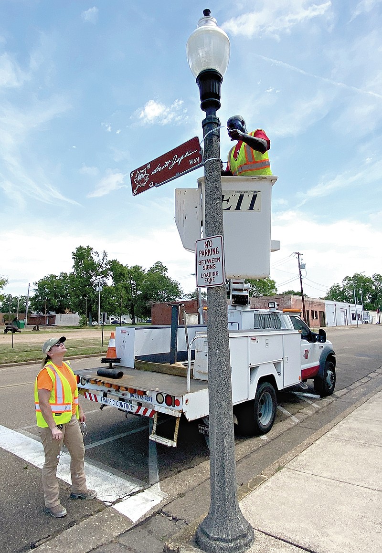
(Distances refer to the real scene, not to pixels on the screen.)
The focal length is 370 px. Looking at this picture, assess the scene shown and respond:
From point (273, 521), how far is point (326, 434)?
2.78 metres

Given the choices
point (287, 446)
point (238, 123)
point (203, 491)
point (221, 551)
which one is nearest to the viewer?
point (221, 551)

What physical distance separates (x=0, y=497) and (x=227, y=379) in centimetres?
276

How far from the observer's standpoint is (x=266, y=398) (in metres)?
5.59

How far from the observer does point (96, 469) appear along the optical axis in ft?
14.5

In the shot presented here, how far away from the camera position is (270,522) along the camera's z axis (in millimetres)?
3129

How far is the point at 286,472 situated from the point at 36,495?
2.68 m

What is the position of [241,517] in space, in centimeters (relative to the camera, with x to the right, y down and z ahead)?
(39, 187, 289)

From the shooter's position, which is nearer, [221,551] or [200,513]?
[221,551]

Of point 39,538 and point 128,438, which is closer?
point 39,538

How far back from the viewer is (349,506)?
344cm

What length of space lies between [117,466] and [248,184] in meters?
4.32

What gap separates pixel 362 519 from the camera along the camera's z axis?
3.20 metres

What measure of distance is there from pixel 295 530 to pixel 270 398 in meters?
2.62

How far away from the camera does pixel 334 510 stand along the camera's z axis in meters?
3.36

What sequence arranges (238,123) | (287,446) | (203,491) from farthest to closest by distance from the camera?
(287,446) → (203,491) → (238,123)

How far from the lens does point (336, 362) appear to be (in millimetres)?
14781

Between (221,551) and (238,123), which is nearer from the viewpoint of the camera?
(221,551)

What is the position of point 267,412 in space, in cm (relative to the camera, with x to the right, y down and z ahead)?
(117, 207, 569)

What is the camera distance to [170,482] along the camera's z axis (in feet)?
13.5

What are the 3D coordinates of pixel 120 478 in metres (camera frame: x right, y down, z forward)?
(-0.79, 2.26, 4.18)

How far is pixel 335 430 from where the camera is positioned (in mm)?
5754

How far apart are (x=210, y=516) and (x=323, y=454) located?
2443 millimetres
